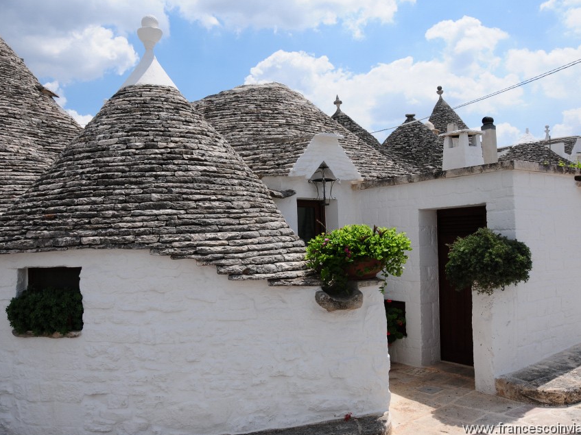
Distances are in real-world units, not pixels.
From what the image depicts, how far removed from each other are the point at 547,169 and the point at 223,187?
4.75m

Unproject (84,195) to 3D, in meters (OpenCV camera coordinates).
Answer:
(-2.60, -0.28, 6.01)

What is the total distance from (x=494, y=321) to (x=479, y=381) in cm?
95

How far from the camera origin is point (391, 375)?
25.9 feet

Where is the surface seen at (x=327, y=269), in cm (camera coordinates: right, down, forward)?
(43, 60, 556)

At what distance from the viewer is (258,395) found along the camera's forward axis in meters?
5.57

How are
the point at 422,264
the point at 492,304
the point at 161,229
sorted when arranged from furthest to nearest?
the point at 422,264
the point at 492,304
the point at 161,229

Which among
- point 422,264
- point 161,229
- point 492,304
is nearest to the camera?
point 161,229

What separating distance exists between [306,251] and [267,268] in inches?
25.9

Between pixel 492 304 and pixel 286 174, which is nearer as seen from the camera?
pixel 492 304

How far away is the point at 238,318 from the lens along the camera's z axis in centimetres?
558

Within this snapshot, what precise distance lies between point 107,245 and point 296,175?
398 centimetres

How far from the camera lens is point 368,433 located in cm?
550

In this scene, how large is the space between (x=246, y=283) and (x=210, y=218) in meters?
0.96

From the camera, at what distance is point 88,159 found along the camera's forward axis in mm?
6447

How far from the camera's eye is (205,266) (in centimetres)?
557

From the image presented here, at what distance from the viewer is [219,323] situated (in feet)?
18.2

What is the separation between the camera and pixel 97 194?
5.99m

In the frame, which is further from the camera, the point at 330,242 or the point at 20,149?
the point at 20,149

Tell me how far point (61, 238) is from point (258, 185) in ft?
9.10

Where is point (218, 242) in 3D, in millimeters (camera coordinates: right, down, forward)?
(-852, 291, 5666)

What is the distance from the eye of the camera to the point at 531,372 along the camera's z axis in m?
6.81

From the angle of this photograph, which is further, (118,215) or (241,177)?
(241,177)
